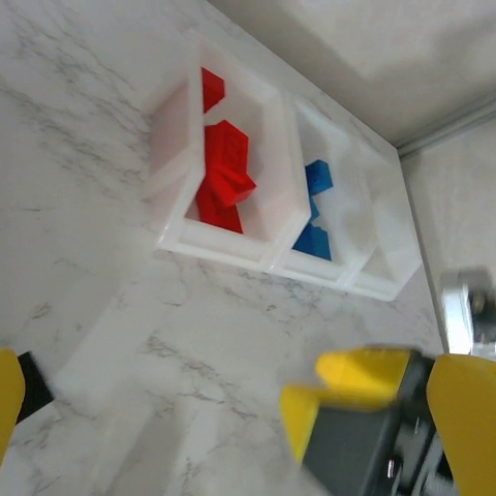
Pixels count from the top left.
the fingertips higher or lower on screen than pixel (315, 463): higher
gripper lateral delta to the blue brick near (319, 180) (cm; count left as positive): -10.6
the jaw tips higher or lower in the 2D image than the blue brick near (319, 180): lower
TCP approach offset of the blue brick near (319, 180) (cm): 37.6
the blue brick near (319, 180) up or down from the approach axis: down
